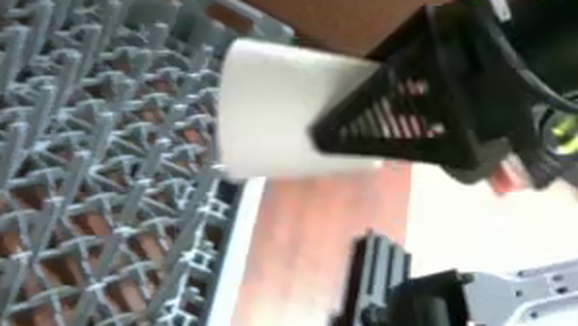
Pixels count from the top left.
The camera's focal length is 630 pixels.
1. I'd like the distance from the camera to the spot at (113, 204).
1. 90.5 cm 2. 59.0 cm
2
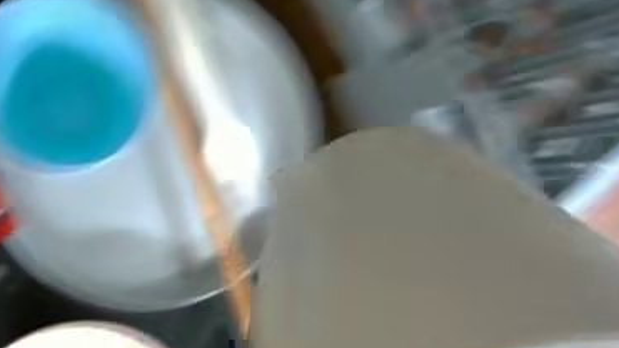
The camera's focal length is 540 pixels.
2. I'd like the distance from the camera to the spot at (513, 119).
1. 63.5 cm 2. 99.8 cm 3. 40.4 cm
3
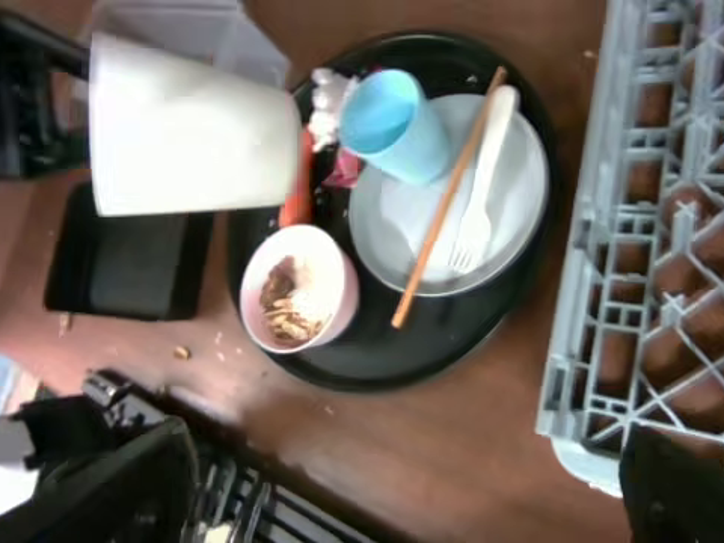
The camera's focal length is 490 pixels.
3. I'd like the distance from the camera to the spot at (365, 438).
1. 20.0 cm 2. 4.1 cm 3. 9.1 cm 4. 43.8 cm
4
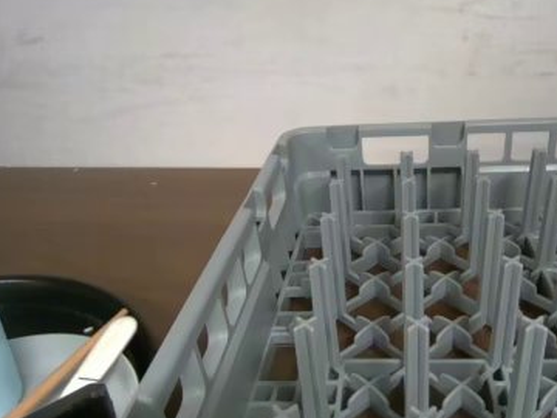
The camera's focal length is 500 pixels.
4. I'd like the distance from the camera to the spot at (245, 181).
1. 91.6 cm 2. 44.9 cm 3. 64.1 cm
3
